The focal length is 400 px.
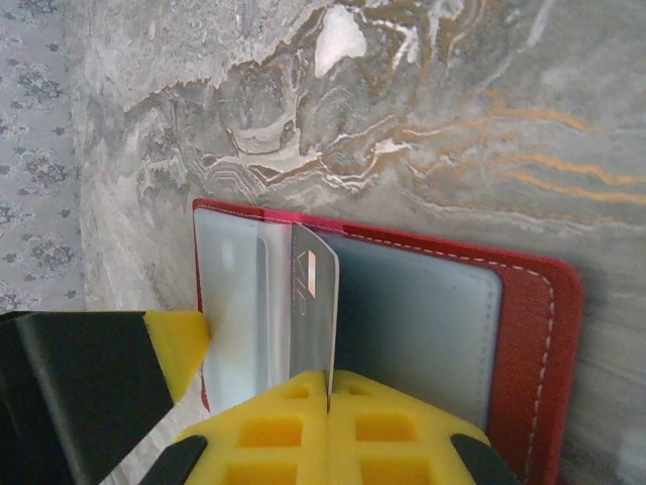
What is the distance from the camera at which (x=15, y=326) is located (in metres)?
0.12

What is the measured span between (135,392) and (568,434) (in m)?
0.13

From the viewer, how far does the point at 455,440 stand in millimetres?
62

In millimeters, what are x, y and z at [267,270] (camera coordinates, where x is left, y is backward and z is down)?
(20, -140, 10)

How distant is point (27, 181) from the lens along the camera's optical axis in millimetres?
527

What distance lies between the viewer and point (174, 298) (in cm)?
23.6

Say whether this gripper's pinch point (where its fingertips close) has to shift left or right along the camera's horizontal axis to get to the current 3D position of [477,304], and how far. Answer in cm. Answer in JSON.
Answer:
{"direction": "right", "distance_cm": 2.9}

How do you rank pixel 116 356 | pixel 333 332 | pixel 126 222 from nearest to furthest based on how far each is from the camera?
pixel 333 332
pixel 116 356
pixel 126 222

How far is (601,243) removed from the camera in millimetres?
64

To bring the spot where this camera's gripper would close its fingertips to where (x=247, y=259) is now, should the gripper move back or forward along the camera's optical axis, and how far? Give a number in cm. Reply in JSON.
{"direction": "forward", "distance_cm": 5.6}

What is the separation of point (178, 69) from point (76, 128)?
0.38 meters

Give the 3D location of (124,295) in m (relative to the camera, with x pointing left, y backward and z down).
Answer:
(0.174, -0.341, 0.046)

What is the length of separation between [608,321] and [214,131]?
16.1 centimetres

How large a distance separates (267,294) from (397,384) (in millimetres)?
62

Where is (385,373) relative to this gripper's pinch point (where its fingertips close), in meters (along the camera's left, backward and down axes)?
(-0.014, -0.005, -0.003)

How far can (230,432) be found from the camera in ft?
0.21

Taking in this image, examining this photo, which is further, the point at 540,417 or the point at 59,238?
the point at 59,238

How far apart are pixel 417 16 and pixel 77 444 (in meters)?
0.15

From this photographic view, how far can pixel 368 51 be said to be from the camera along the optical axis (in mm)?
101

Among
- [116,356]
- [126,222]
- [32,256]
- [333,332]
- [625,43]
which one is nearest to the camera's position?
[625,43]

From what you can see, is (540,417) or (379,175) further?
(379,175)

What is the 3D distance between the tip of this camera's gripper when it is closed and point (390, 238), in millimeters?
40

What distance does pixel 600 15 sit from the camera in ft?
0.20

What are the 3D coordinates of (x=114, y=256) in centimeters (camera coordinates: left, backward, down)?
(19.5, -36.4, 1.2)

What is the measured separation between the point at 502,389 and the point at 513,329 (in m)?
0.01

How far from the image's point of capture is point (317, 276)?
0.334ft

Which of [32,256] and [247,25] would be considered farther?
[32,256]
